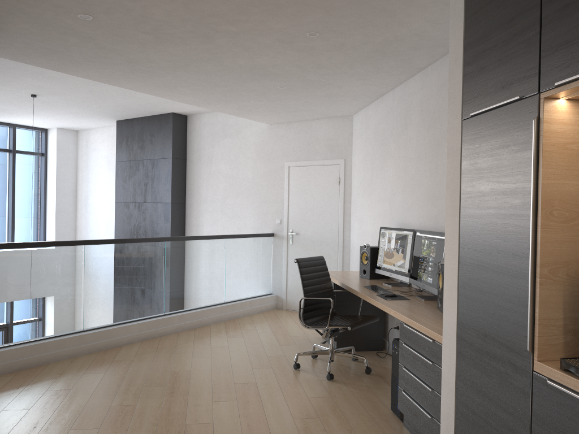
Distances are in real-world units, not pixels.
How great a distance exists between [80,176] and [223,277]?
531 centimetres

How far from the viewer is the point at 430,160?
4289 millimetres

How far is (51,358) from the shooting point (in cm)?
454

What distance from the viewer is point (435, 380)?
2811mm

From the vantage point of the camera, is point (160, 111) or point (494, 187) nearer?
point (494, 187)

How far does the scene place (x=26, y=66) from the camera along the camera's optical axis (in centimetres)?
568

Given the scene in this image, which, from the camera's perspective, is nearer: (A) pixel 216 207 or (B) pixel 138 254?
(B) pixel 138 254

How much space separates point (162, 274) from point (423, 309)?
3.23 m

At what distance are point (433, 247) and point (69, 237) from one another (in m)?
8.48

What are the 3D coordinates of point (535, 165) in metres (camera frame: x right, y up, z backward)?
(0.97, 0.20, -1.97)

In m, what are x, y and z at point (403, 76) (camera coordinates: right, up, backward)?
(1.07, 1.31, -4.68)

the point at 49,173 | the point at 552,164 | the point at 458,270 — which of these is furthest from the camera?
the point at 49,173

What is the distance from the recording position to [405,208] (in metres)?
4.79

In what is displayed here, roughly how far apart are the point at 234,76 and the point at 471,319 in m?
3.30

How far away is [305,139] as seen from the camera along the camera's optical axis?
703 centimetres

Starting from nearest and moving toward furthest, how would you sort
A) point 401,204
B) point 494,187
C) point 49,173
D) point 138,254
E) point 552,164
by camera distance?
point 552,164
point 494,187
point 401,204
point 138,254
point 49,173

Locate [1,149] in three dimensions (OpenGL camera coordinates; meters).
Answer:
(-5.45, 1.28, -9.49)

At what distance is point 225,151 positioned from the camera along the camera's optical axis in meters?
7.91

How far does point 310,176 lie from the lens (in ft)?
22.9

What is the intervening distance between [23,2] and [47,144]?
770cm

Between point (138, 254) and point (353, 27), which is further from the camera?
point (138, 254)

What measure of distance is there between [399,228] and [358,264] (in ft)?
4.59

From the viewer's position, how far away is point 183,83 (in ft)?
16.8
